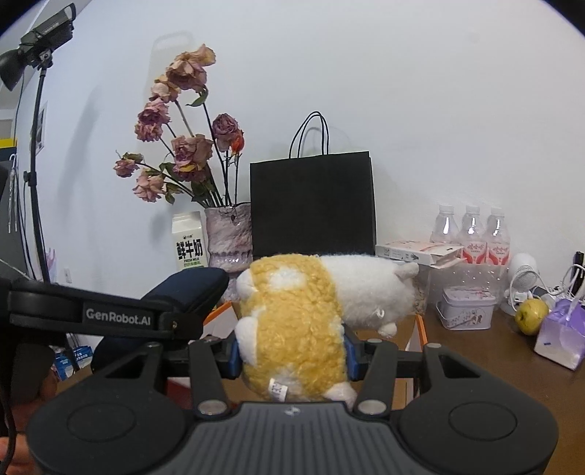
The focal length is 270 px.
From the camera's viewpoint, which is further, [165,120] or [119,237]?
[119,237]

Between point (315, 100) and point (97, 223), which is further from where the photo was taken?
point (97, 223)

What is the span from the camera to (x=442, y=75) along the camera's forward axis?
1.412ft

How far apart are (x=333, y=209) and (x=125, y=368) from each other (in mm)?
464

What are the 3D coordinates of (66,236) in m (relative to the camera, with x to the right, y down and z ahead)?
(-1.237, -0.148, 1.094)

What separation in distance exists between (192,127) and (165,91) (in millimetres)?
248

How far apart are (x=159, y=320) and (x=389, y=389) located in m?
0.117

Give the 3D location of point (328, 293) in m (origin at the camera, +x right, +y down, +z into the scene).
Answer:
(0.018, 0.015, 0.136)

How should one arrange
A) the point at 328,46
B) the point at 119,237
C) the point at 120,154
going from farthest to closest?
the point at 119,237 > the point at 120,154 > the point at 328,46

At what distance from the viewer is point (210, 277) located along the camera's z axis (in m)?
0.233

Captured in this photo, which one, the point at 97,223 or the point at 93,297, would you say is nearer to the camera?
the point at 93,297

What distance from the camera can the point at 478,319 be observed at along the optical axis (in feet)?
1.389

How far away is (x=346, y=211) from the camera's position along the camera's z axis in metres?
0.486

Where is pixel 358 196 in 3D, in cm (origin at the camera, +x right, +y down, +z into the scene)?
(11.7, -12.0, 46.7)

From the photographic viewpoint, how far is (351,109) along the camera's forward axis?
53.0 cm

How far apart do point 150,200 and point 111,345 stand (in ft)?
1.484

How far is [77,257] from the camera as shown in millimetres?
1087

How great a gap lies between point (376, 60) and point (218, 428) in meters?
0.688

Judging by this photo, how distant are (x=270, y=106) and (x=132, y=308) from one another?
630 millimetres

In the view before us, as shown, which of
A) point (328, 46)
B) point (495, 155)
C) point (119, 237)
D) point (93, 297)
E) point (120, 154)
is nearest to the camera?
point (93, 297)

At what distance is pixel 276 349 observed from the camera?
0.102 m

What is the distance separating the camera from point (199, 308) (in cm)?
20.5

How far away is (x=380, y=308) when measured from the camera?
5.98 inches
